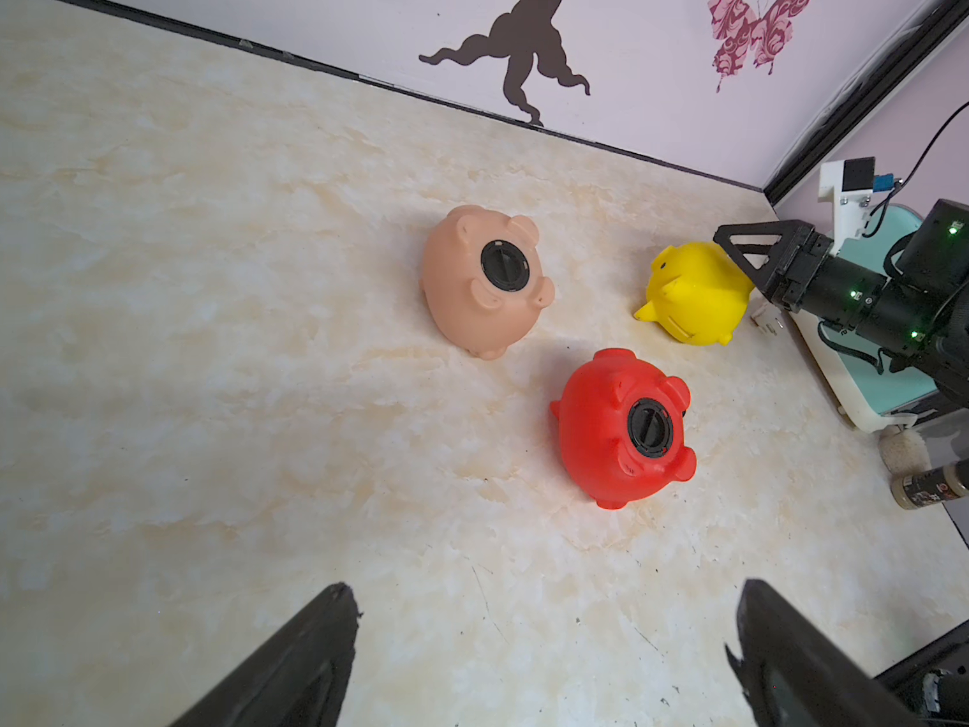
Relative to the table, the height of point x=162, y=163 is 0cm.
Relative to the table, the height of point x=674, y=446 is 9cm.
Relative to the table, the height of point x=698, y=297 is 8cm.
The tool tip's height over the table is 24cm.
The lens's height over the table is 34cm.
